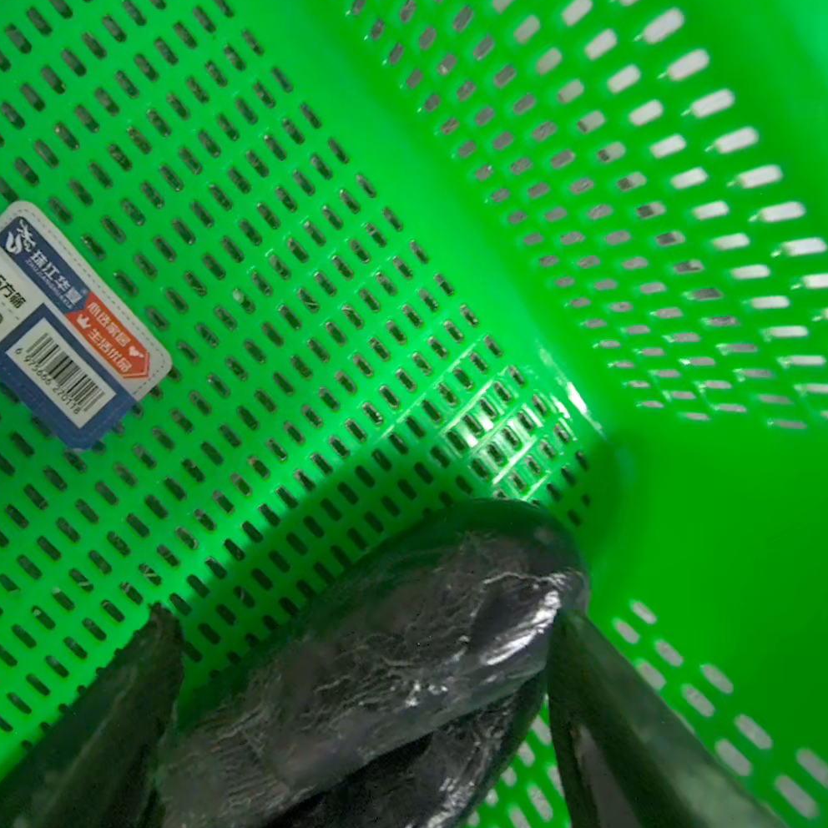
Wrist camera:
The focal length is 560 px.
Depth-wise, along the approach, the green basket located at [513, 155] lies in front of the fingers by 0.080 m.
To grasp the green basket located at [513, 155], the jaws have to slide right.
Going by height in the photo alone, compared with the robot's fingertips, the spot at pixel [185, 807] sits lower.
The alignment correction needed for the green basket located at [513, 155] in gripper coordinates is 0.037 m right and 0.062 m up.
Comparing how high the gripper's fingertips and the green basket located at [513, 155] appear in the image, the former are lower.
